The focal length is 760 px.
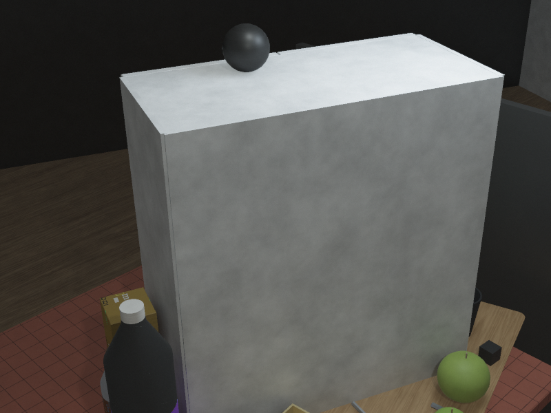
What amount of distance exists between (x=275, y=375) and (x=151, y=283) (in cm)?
23.4

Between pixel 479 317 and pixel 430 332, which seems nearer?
pixel 430 332

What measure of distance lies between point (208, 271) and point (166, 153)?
0.183 meters

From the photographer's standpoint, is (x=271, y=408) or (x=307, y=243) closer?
(x=307, y=243)

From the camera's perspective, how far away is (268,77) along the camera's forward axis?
1057 millimetres

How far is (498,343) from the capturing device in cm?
134.7

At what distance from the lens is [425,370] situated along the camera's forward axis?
126.1 centimetres

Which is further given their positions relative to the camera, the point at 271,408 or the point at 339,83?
the point at 271,408

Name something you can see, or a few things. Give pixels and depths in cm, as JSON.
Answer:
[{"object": "bottle", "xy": [139, 365], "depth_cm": 93.9}, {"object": "ball", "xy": [246, 47], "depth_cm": 103.3}, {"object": "cube", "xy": [490, 352], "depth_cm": 128.6}]

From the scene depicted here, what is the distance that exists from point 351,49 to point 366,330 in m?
0.429

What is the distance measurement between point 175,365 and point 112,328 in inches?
4.18

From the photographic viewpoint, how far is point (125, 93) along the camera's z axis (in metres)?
1.050

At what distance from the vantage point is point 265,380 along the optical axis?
1.128 m

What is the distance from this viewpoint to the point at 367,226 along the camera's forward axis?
1071mm

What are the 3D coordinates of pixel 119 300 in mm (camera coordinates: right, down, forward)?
(-232, 140, 1134)

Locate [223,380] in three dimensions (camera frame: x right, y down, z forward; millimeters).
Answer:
(-75, 251, 1096)

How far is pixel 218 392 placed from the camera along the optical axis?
1.102 meters

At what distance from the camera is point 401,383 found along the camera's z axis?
1.250 metres
